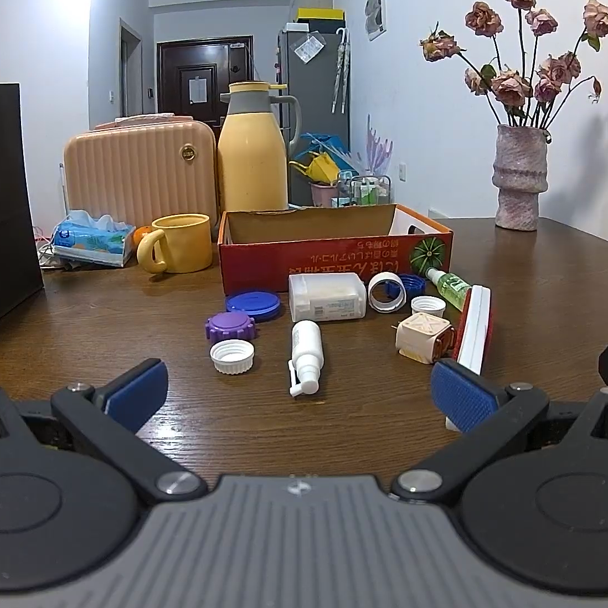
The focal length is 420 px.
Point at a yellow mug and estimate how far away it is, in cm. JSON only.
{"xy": [178, 244], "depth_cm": 61.8}
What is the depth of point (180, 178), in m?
0.748
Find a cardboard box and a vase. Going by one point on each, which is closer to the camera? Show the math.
Cardboard box: at (263, 247), depth ≈ 52.6 cm
Vase: at (522, 152), depth ≈ 79.8 cm
Comparison: 52.6 < 79.8
Closer to the camera: cardboard box
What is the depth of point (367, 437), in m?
0.284
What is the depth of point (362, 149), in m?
2.964
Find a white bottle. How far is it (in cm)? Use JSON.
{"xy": [307, 364], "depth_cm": 34.5}
